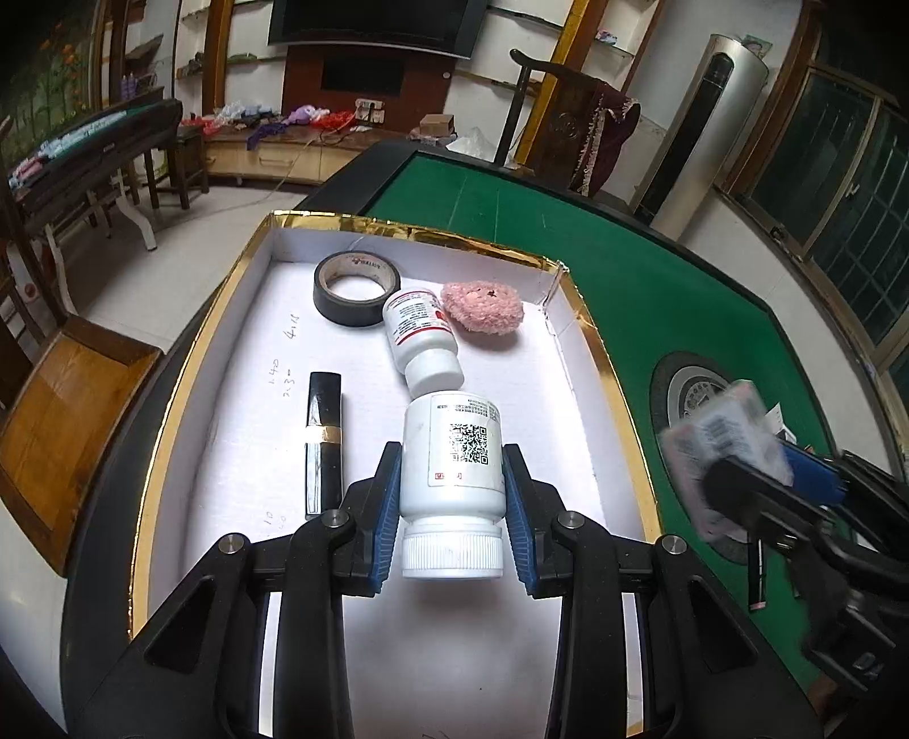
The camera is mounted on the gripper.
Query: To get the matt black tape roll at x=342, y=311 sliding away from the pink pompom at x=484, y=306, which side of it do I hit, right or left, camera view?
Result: right
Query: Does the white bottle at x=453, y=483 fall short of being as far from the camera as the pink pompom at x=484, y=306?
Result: yes
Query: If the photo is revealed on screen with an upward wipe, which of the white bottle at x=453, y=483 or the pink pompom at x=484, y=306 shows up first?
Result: the white bottle
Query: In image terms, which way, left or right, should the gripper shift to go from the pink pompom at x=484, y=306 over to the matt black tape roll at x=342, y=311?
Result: left
